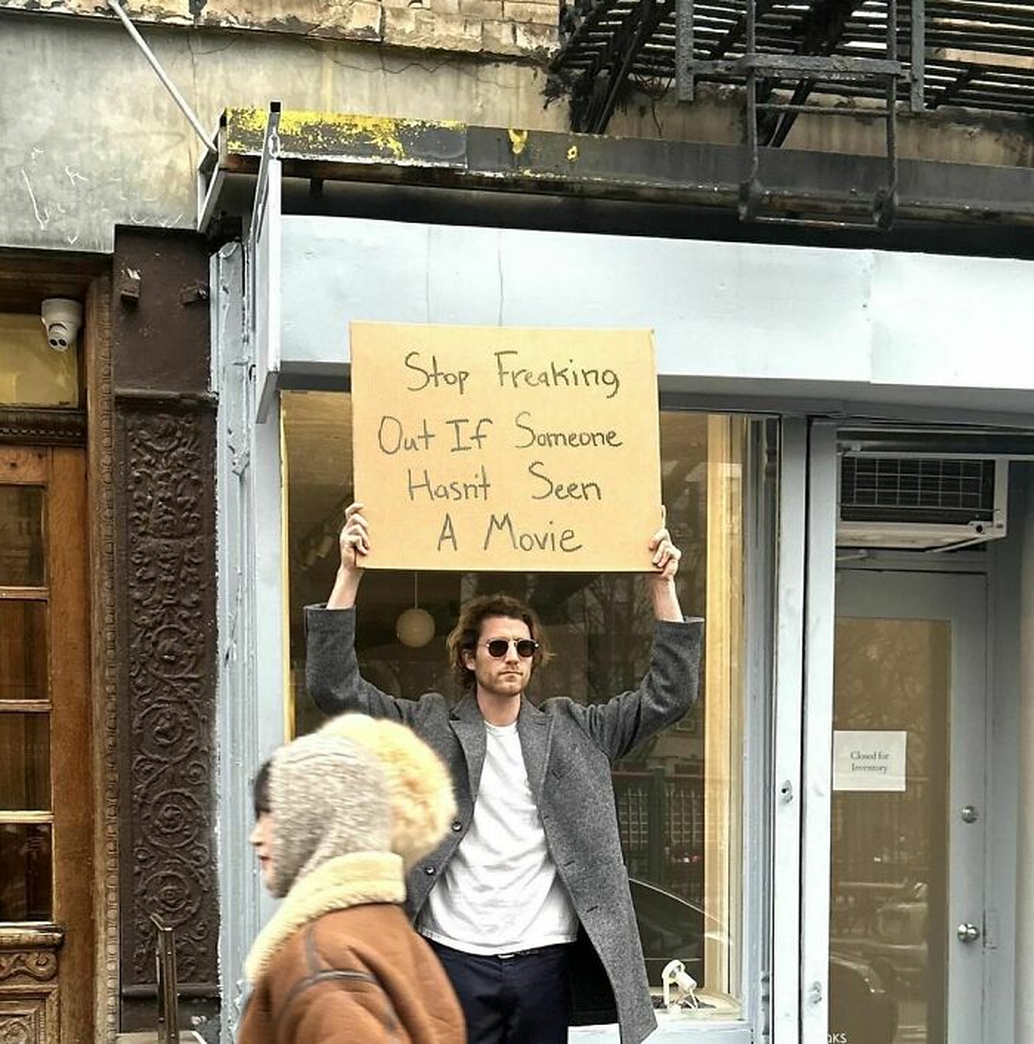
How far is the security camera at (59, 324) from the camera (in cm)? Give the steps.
Opposite edges: (61, 297), (61, 352)
Real span ≈ 20.0 cm
Span in pixels = 352 - 297 = 55 px
Focal length ≈ 1520 px
Depth = focal length · real span / span in pixels = 1520 · 20.0 / 55 = 552.7 cm
